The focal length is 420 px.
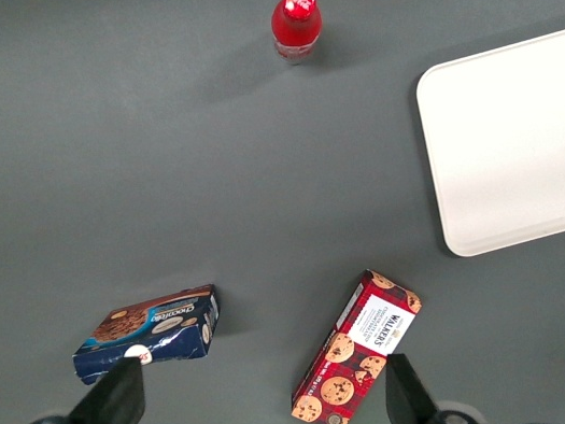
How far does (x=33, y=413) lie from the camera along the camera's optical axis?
2.104 feet

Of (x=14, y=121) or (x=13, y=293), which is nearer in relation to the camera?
(x=14, y=121)

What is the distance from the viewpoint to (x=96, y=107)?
21.66 inches

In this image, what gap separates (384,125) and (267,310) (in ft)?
1.012

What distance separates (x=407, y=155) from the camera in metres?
0.563

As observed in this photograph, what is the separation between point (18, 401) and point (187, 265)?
0.347 meters

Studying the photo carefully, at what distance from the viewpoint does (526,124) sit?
552 mm

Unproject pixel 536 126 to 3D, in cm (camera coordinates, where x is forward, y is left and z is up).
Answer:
(55.3, -34.1, 11.5)

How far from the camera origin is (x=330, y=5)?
52.5 centimetres

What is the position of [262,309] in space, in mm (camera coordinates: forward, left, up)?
(608, 30, -143)

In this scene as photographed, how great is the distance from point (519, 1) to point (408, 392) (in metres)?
0.580

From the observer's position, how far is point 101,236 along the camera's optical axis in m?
0.585

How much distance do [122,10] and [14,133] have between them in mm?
215

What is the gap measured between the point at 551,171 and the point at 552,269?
0.145 metres

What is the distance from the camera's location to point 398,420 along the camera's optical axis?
12.5 centimetres

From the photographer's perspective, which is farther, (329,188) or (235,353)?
(235,353)

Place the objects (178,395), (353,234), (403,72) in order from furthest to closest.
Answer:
(178,395)
(353,234)
(403,72)

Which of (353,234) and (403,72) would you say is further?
(353,234)

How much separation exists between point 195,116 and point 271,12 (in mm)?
163

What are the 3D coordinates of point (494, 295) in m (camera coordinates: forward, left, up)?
(0.604, -0.313, -0.123)

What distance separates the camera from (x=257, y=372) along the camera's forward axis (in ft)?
2.064

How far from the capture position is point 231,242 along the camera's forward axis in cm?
58.8

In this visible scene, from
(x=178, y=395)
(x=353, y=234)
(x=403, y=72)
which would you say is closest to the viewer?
(x=403, y=72)
